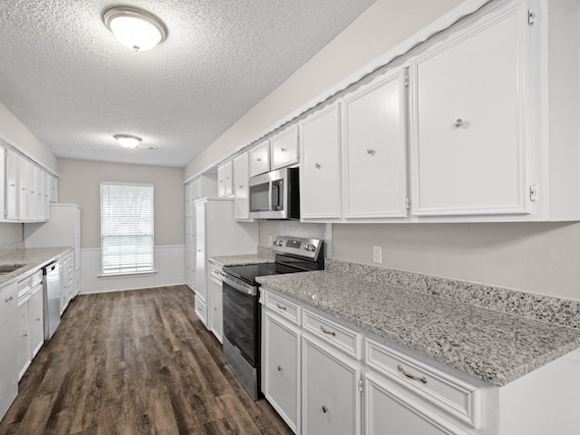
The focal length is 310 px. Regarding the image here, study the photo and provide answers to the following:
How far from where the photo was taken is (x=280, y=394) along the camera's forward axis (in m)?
2.07

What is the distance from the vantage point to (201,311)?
4.11 m

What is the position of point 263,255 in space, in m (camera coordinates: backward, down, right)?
(-3.81, 0.47, -0.33)

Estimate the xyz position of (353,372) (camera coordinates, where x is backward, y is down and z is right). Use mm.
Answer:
(-1441, 715, 289)

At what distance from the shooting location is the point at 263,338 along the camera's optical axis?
7.51 ft

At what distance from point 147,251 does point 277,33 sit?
18.2ft

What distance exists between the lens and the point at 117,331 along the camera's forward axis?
3.80m

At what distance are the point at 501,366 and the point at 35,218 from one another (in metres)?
5.15

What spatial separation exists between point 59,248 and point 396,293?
16.9 feet

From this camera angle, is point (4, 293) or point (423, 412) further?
point (4, 293)

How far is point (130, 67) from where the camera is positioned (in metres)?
2.50

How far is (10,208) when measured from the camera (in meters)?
3.24

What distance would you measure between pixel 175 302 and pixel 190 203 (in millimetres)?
2057

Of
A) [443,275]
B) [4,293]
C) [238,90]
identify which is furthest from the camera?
[238,90]

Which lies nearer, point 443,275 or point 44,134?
point 443,275

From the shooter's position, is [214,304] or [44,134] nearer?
[214,304]

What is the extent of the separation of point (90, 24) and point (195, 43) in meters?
0.66

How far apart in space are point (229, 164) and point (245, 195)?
720 millimetres

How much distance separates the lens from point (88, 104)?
3.23 metres

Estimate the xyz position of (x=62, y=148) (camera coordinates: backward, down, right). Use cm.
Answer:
(-503, -116, -380)

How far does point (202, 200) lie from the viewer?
3.89 meters

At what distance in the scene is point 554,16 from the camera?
1.12 meters

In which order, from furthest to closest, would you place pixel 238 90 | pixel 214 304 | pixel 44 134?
1. pixel 44 134
2. pixel 214 304
3. pixel 238 90
